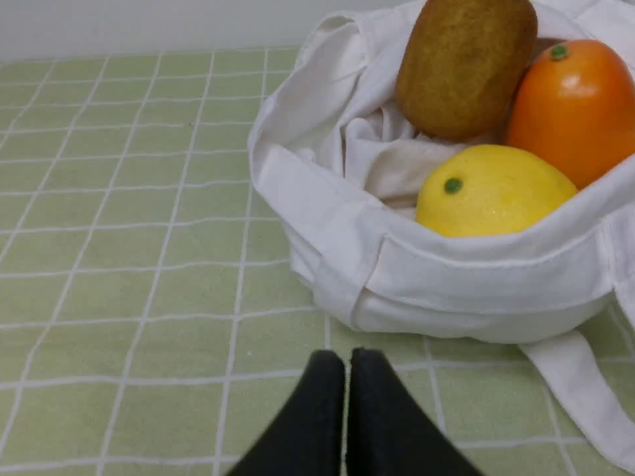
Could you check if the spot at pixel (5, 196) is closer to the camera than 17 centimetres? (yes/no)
no
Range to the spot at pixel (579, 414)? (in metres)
0.252 metres
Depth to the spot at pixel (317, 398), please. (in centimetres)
9.3 centimetres
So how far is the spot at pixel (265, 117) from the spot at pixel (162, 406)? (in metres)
0.139 metres
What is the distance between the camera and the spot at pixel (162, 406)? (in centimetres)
27.0 centimetres
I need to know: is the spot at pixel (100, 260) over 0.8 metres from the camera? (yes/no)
no
